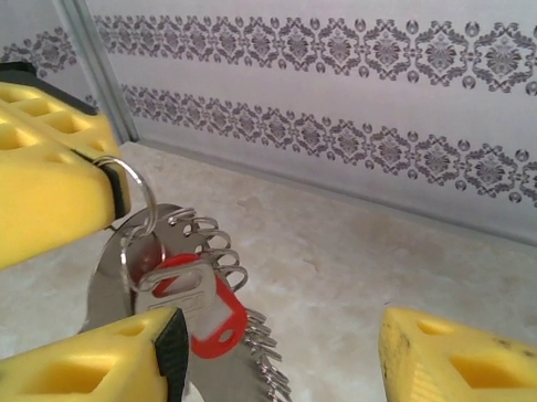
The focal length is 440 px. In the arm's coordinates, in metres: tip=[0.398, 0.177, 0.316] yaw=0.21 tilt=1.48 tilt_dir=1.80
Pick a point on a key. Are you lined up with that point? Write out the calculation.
Key: pixel (203, 313)
Where the gripper would land if it went straight down: below the picture
Error right in the picture ≈ -0.030 m
Error up in the picture ≈ 0.031 m
Picture right, in the arm's axes = (cos(yaw), sin(yaw)) = (cos(0.21), sin(0.21)) = (0.978, 0.208)
Picture up, in the arm's axes = (-sin(yaw), cos(yaw)) = (-0.208, 0.978)
Move = error right × picture right + error up × picture up = -0.030 × (0.978, 0.208) + 0.031 × (-0.208, 0.978) = (-0.036, 0.024) m
Goal = tip + move = (0.398, 0.177) + (-0.036, 0.024) = (0.362, 0.201) m
Distance to move = √((-0.036)² + 0.024²) = 0.043 m
Lined up (within 0.02 m)? 0.043 ≥ 0.02, so no
